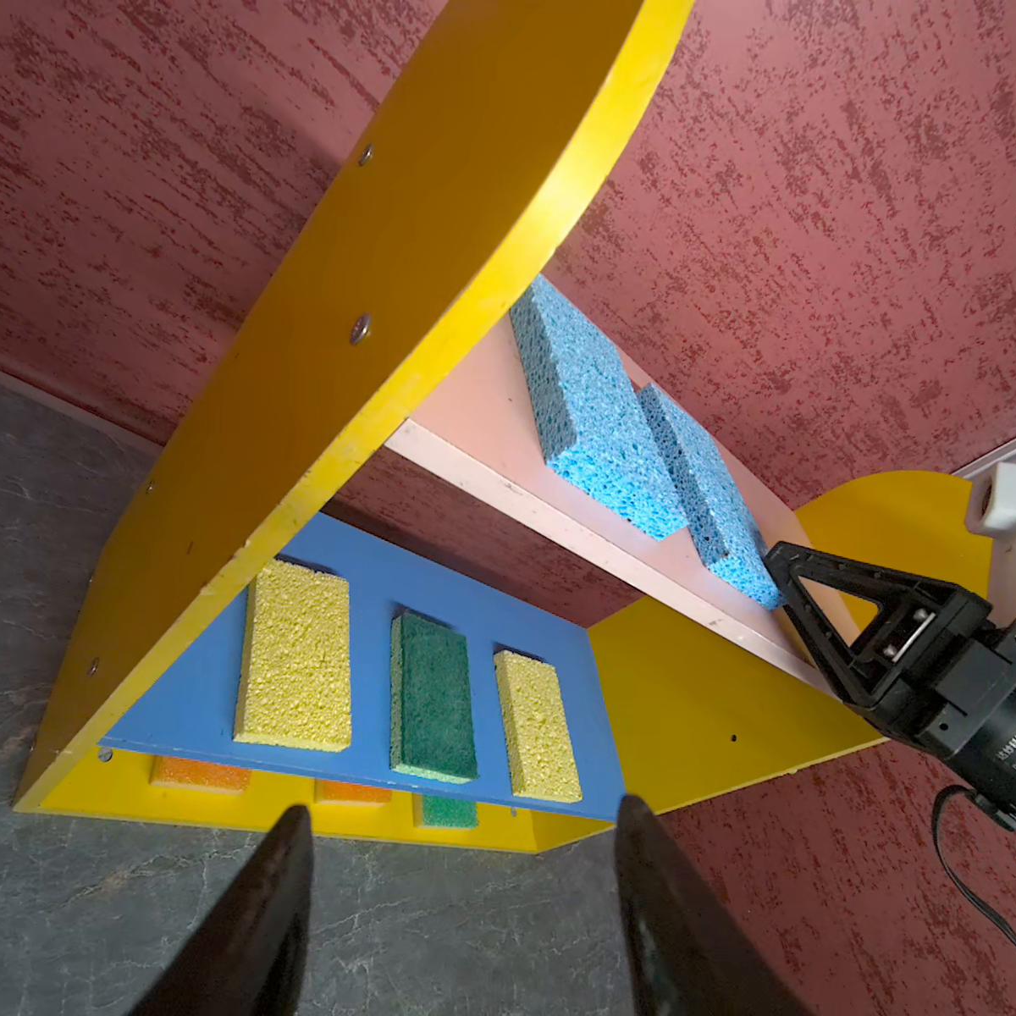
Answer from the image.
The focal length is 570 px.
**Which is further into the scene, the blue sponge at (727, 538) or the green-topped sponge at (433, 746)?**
The green-topped sponge

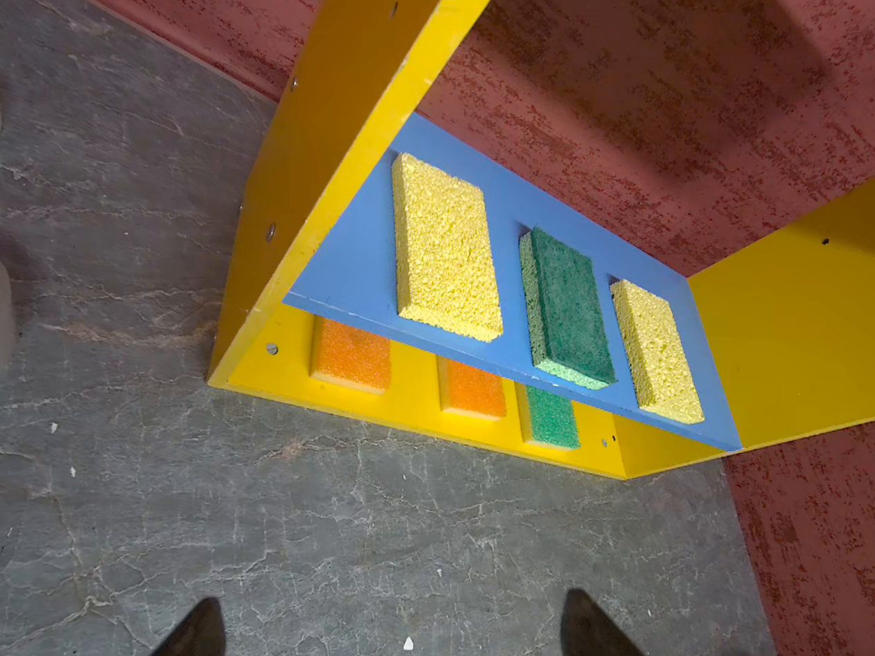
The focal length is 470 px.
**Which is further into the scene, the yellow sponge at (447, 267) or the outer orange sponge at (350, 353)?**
The outer orange sponge

